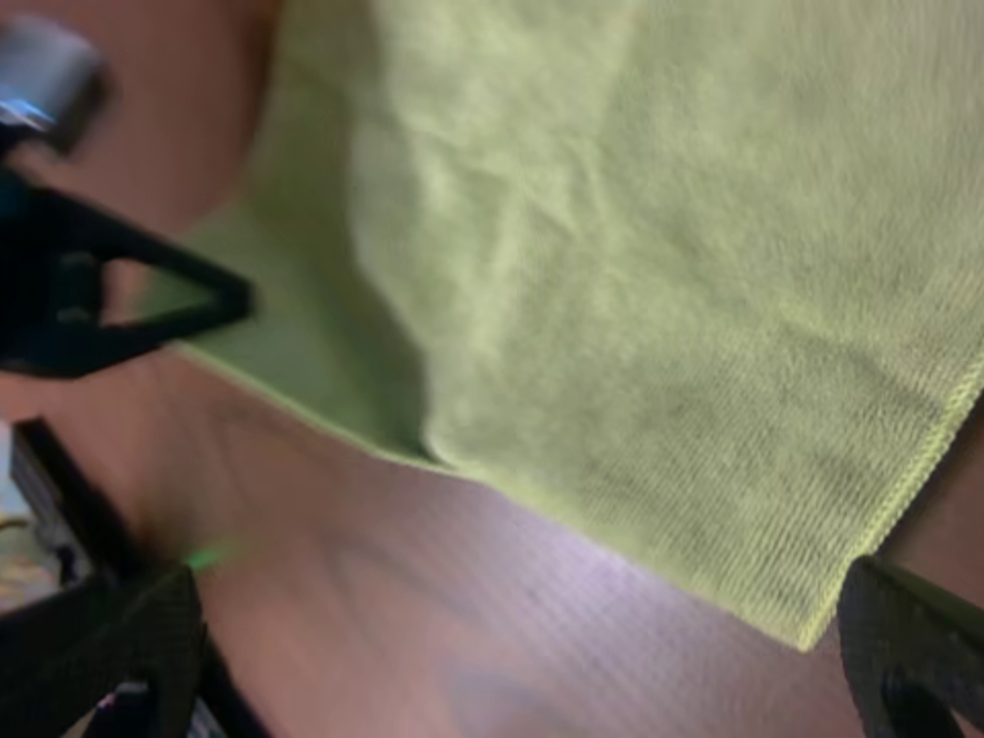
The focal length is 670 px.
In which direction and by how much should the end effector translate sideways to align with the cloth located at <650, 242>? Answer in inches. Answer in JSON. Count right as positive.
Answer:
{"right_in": 1.7}
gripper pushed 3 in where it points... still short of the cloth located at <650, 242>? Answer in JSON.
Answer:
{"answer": true}
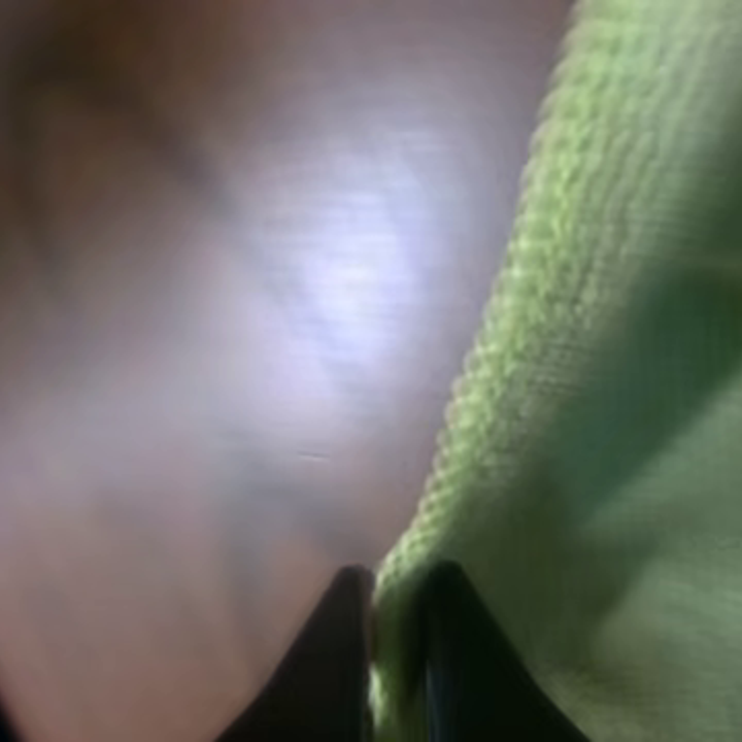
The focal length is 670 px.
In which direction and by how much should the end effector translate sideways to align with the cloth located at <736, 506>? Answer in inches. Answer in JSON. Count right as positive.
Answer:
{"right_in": 2.2}
